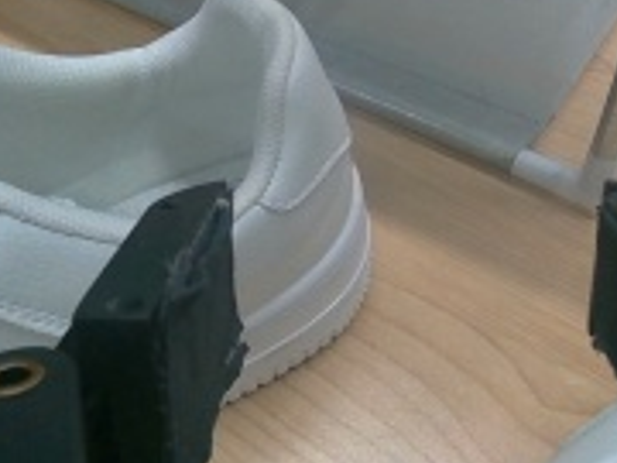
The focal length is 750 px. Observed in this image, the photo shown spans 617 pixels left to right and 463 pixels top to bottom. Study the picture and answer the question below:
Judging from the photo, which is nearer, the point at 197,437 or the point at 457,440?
the point at 197,437

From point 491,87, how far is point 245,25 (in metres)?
0.146

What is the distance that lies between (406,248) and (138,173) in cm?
9.4

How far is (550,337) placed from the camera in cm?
23.7

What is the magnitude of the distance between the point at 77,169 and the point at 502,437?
0.151 metres

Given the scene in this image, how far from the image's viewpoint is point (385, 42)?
0.329m

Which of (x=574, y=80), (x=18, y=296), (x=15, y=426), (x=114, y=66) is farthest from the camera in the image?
(x=574, y=80)

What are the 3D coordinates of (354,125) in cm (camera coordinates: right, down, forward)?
(1.9, -4.3, 30.1)

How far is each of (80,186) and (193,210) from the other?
15.5cm

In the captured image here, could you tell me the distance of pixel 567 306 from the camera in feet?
0.797

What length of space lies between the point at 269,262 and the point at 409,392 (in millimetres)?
68

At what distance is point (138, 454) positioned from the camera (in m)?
0.075

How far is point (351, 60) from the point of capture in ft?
1.063

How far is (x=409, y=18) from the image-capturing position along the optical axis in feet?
1.115

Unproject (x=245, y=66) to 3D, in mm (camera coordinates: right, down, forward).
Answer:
(-17, -45, 204)

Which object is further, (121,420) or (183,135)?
(183,135)

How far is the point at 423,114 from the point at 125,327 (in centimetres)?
23.8

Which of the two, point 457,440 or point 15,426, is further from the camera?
point 457,440

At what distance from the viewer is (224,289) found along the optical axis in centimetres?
9.5

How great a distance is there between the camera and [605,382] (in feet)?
0.742

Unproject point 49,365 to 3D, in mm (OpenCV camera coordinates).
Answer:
(-24, 12, 71)

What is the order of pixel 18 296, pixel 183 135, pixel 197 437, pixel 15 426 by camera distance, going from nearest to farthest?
pixel 15 426, pixel 197 437, pixel 18 296, pixel 183 135

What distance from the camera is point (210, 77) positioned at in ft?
0.712
